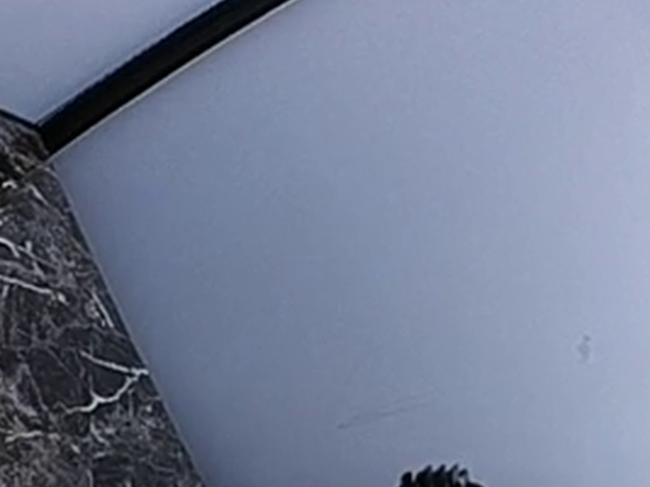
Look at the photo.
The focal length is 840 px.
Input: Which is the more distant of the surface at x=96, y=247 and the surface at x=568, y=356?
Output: the surface at x=96, y=247
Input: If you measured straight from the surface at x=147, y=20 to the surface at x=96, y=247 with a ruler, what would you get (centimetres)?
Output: 26.1cm
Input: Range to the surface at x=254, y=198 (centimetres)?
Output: 90.1cm
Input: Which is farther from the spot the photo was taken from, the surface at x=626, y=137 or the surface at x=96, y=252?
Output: the surface at x=96, y=252
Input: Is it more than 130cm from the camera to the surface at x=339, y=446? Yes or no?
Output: no
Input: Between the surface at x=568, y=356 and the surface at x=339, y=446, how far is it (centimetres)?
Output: 24.9cm
